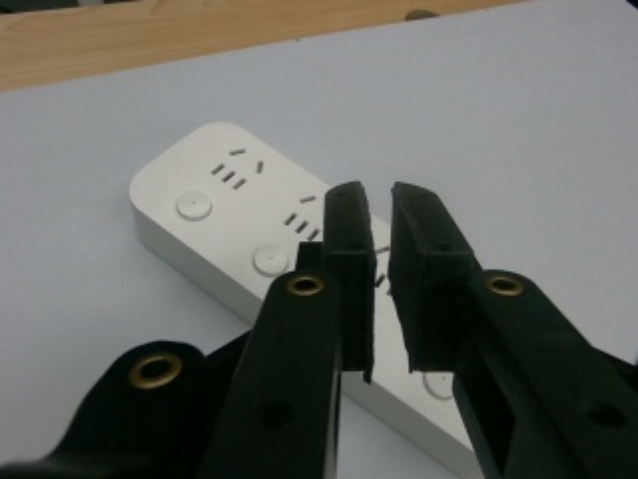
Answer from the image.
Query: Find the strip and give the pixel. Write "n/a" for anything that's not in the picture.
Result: (224, 214)
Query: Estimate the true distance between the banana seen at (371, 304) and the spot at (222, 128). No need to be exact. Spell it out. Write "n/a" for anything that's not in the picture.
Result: n/a
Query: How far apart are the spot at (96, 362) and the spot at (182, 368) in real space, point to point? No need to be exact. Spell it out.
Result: Fifteen centimetres.
